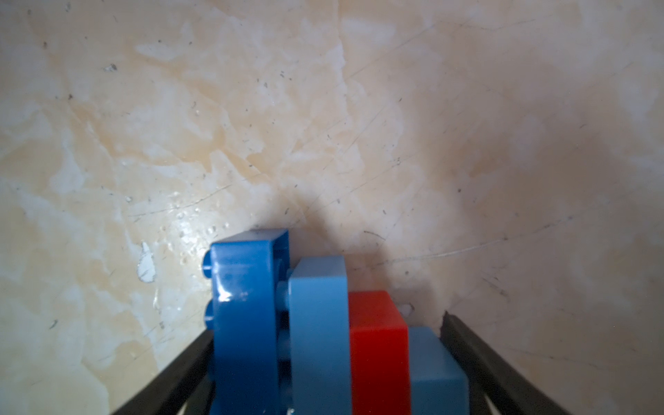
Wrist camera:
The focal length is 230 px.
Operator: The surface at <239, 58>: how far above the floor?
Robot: 0.000 meters
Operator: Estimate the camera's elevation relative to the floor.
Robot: 0.107 meters
